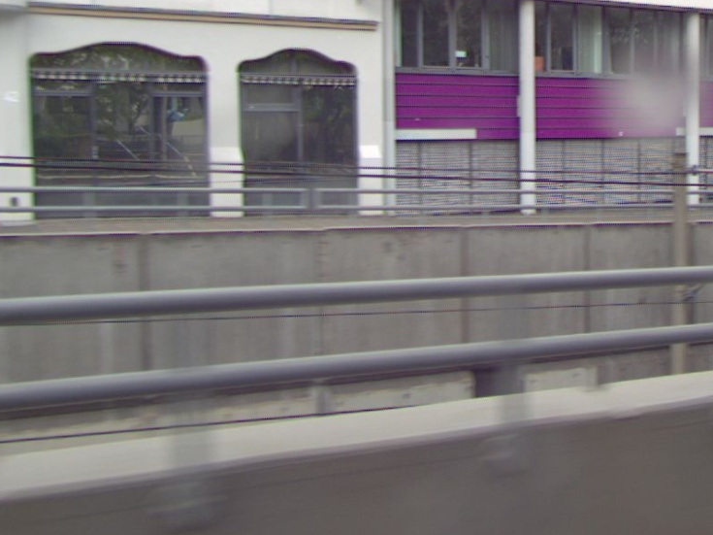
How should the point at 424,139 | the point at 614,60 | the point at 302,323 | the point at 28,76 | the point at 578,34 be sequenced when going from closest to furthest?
the point at 302,323 < the point at 28,76 < the point at 424,139 < the point at 578,34 < the point at 614,60

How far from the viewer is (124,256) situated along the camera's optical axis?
10643 mm

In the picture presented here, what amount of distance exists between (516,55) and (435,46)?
483 cm

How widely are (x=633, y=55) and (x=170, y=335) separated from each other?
28335mm

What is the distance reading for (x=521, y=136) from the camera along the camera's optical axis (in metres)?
26.3

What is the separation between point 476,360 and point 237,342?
11.3 ft

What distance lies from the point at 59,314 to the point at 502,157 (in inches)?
714

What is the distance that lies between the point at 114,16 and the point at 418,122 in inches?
323

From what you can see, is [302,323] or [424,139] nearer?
[302,323]

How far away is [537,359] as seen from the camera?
12.9 m

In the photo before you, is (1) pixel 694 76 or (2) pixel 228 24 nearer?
(2) pixel 228 24

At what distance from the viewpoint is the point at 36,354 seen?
10.4 m

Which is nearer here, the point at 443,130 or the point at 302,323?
the point at 302,323

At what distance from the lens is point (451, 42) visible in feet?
84.3

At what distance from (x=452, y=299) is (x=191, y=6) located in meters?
12.0

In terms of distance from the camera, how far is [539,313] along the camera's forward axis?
12848 millimetres

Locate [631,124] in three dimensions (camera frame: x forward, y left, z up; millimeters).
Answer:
(28417, -8465, 4179)

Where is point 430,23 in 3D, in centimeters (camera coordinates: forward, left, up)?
(3025, -241, 751)

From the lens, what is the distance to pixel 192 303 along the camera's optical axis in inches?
431

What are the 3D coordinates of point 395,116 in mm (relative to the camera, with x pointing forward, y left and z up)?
(24958, -1065, 3811)

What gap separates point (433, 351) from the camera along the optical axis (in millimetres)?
12304

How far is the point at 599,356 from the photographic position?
43.8ft

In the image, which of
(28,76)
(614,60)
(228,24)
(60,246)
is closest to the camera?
(60,246)
